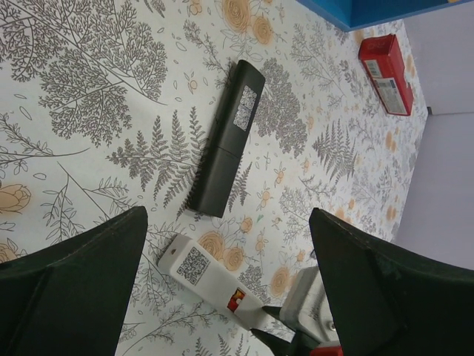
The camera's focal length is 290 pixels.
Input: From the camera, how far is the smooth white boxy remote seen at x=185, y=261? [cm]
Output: 24.5cm
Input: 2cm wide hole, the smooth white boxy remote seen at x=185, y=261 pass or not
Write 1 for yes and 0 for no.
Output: 0
